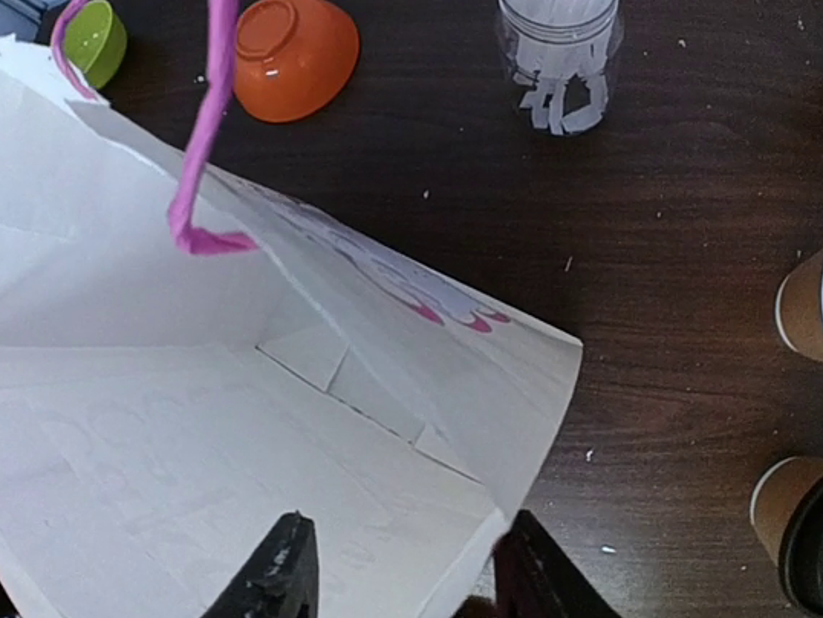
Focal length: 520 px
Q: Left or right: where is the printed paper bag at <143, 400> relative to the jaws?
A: left
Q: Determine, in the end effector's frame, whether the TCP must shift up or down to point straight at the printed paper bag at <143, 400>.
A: down
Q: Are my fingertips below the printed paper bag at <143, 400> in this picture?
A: yes
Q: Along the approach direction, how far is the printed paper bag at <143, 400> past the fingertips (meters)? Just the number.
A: 0.106
